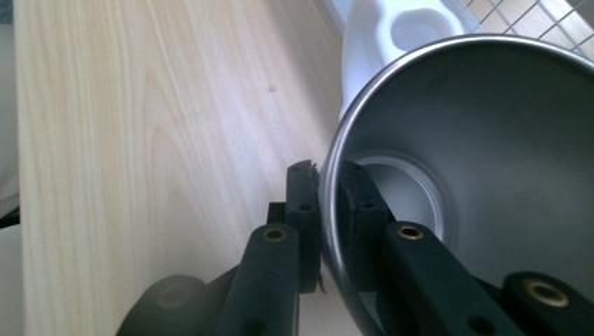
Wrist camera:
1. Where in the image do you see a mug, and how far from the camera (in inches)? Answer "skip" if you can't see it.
484,140, 4.9 inches
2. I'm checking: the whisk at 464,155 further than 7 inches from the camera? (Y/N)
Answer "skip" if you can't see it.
skip
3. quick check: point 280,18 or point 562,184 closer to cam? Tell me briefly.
Looks like point 562,184.
